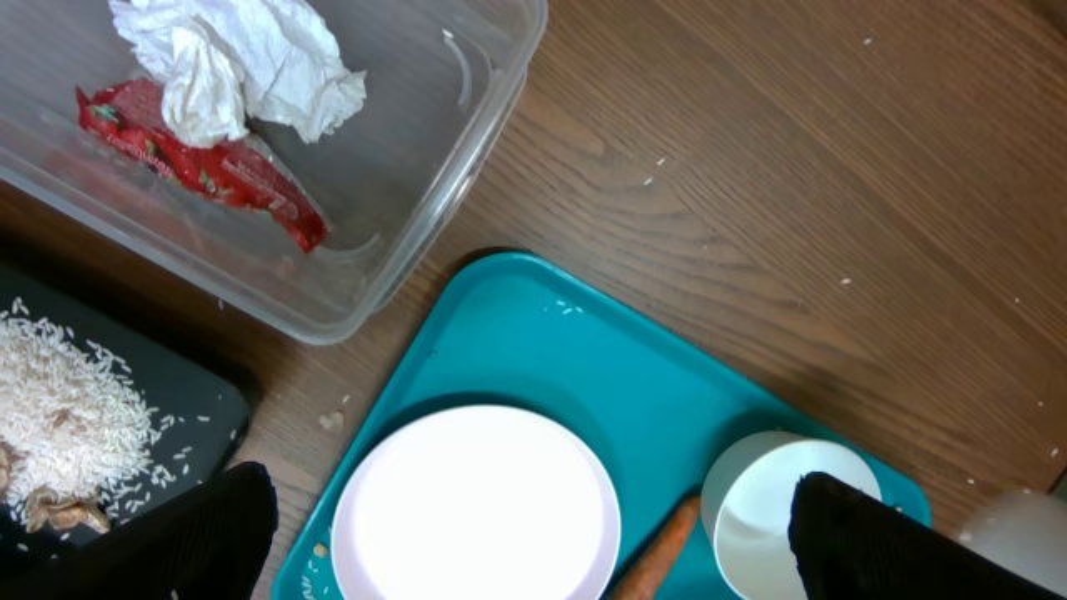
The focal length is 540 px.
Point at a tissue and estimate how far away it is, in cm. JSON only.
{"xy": [239, 55], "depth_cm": 26.8}
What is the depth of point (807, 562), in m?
0.091
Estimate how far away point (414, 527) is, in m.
0.359
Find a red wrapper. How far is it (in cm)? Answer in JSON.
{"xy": [224, 172], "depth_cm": 28.2}
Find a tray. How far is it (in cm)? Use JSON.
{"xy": [530, 344], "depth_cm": 35.6}
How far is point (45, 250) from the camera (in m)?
0.309
